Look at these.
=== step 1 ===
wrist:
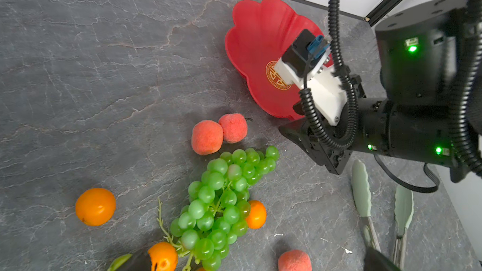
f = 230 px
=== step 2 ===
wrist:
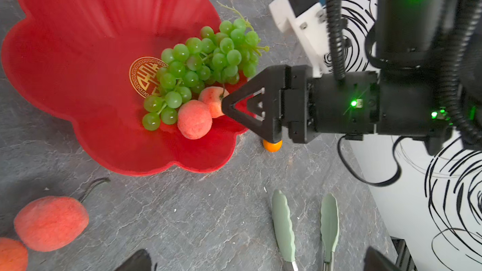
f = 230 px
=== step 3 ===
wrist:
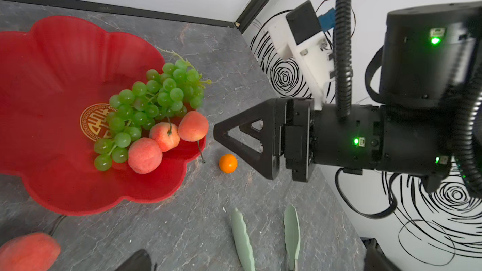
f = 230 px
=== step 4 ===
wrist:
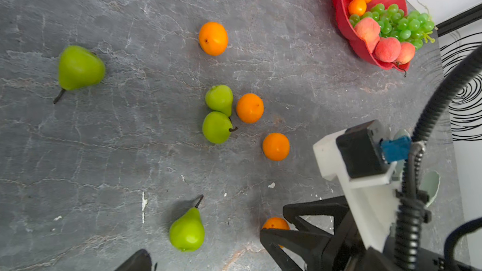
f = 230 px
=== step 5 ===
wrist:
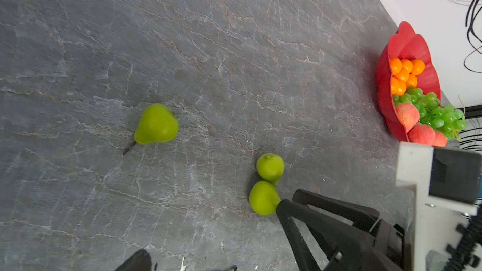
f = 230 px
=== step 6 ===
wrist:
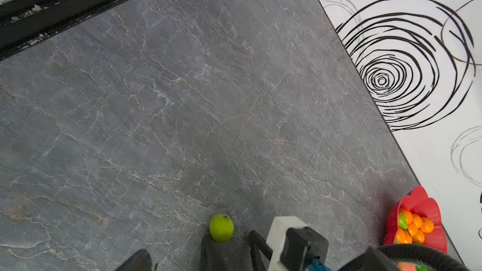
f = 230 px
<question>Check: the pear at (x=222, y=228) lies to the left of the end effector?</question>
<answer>Yep.</answer>
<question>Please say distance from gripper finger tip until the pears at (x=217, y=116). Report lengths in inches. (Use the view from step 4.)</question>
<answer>About 6.3 inches.</answer>
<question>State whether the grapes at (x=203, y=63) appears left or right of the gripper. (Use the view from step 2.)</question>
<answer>Left.</answer>
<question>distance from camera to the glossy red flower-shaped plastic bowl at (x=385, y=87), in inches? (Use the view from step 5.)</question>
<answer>About 15.5 inches.</answer>
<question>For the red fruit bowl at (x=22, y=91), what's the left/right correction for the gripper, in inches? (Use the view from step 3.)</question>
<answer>10.5 inches to the left.</answer>
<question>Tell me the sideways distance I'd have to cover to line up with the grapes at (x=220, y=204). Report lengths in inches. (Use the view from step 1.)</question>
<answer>1.6 inches to the left.</answer>
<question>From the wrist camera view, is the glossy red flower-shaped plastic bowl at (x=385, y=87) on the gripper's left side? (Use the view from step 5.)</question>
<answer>Nope.</answer>
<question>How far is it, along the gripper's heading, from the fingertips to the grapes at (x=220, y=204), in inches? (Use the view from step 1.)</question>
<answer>About 5.3 inches.</answer>
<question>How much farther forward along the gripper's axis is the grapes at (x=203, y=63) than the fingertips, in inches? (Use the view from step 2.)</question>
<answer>About 9.4 inches.</answer>
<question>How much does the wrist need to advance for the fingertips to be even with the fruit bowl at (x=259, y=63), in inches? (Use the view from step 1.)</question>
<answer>About 14.6 inches.</answer>
